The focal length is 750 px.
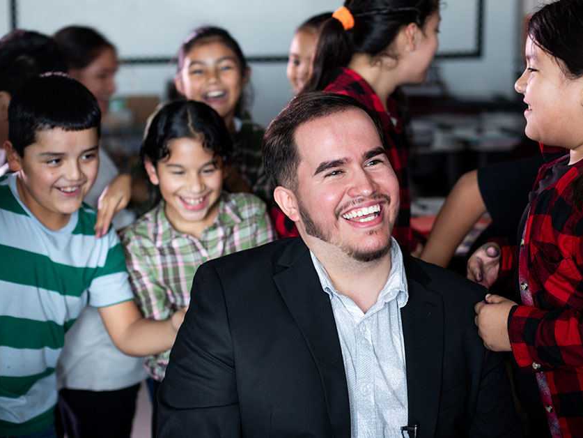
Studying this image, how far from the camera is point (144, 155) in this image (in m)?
2.32

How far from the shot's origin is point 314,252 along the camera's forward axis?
165 centimetres

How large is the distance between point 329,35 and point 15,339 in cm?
117

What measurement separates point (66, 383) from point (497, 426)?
126cm

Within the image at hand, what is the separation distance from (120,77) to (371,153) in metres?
3.97

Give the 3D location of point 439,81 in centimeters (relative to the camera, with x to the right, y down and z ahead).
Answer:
(102, -95, 515)

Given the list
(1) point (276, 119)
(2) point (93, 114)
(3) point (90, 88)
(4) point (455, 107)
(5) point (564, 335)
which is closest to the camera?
(5) point (564, 335)

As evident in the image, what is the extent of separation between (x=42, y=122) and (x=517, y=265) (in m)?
1.25

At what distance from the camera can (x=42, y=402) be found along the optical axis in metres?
2.04

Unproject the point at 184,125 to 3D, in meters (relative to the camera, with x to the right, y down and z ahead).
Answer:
(-0.31, -0.27, 2.19)

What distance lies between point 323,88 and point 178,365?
3.25ft

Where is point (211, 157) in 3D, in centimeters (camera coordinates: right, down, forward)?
(-23, -18, 220)

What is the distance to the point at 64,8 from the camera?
16.6ft

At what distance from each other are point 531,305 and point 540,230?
0.17 metres

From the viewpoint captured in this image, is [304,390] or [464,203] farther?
[464,203]

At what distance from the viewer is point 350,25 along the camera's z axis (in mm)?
2117

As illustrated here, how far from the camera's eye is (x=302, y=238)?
66.3 inches

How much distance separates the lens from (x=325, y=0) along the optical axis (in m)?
5.28

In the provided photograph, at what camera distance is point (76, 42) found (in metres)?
3.15

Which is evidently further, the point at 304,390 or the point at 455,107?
the point at 455,107

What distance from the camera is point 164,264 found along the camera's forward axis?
6.99 feet

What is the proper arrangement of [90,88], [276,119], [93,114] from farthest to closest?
[90,88], [93,114], [276,119]

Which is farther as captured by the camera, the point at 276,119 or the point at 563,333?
the point at 276,119
